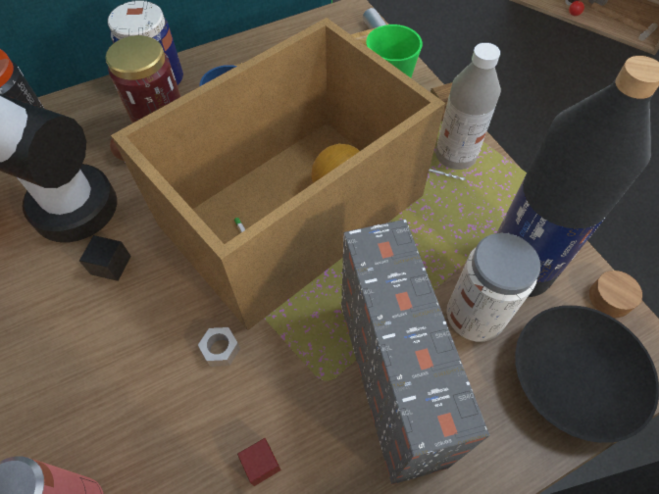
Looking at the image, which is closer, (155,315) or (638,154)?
(638,154)

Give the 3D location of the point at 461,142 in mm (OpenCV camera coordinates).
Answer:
(177, -140, 693)

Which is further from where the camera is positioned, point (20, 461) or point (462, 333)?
point (462, 333)

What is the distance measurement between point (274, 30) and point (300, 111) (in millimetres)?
266

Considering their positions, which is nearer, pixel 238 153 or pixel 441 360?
pixel 441 360

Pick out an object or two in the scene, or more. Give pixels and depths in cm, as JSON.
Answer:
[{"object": "cylinder", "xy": [615, 293], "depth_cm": 61.0}, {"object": "nut", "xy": [215, 337], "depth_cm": 60.0}, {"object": "cube", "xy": [105, 258], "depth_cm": 62.5}, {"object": "block", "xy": [259, 462], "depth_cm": 51.2}]

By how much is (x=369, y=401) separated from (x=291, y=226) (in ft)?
0.68

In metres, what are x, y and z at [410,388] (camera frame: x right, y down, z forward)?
(0.064, 0.112, 0.408)

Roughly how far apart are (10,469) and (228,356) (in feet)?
0.73

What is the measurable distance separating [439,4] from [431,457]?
93.06 inches

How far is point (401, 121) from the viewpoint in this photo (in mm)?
634

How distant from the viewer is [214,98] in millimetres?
596

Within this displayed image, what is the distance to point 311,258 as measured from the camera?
0.60 meters

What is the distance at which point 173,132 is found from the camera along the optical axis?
589 mm

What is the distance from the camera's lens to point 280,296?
2.017ft

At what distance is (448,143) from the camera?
0.71 metres

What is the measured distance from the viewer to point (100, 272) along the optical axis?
0.64 metres

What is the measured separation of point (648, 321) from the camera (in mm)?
618
